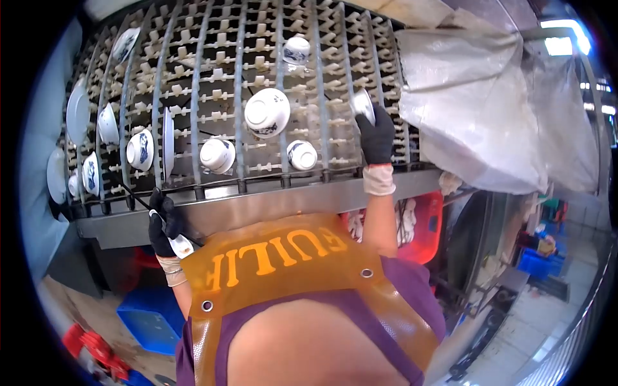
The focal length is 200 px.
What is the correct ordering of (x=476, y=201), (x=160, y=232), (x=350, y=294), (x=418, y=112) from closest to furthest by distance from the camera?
(x=350, y=294)
(x=160, y=232)
(x=418, y=112)
(x=476, y=201)

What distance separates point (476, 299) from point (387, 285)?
204.0 cm

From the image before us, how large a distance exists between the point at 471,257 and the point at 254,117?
6.341ft

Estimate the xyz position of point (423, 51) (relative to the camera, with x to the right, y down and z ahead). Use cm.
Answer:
(37.3, -52.0, 52.9)

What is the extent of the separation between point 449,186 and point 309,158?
564 millimetres

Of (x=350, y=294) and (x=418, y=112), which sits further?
(x=418, y=112)

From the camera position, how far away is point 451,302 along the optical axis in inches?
59.05

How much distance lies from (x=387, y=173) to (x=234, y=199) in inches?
12.53

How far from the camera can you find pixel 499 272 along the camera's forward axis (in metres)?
1.35

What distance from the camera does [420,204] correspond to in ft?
3.10

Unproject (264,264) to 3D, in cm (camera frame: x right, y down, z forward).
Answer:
(-6.9, 8.6, 21.5)

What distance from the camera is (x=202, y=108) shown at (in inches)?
25.31

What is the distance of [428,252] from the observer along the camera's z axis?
2.817 ft

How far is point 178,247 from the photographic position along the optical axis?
306mm

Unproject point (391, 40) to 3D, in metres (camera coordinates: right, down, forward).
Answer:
(0.248, -0.552, 0.537)

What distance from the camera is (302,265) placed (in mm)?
217

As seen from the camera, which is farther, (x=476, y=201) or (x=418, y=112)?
(x=476, y=201)

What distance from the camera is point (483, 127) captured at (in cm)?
53.5

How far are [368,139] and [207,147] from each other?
1.085 ft

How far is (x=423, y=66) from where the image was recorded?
0.54 meters

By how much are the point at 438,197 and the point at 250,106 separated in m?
0.85

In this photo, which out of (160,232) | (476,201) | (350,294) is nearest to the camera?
(350,294)
